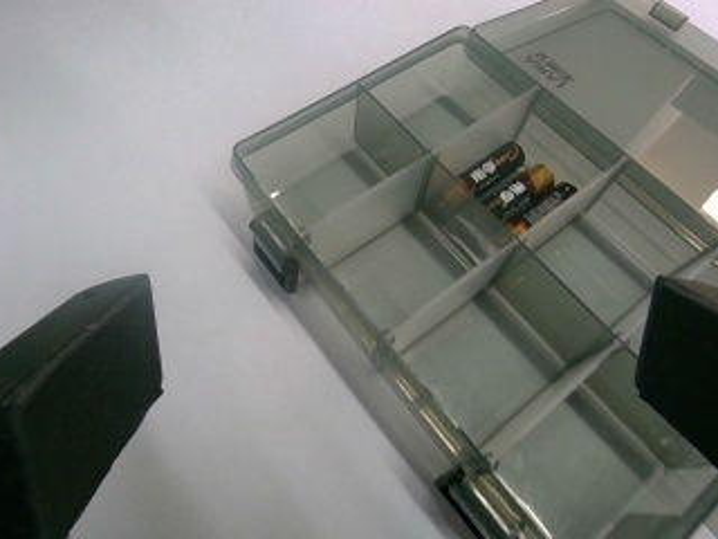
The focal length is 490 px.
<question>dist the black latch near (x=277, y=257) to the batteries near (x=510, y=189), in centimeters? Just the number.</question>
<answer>10.9</answer>
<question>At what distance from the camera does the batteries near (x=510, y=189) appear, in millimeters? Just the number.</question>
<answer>221</answer>
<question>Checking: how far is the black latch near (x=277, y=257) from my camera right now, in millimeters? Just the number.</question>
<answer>190</answer>
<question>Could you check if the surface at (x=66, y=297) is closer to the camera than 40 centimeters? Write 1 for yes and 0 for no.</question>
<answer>1</answer>
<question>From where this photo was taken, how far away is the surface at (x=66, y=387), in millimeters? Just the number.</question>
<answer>63</answer>
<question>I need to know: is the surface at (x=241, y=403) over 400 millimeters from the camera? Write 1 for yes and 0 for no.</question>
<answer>0</answer>
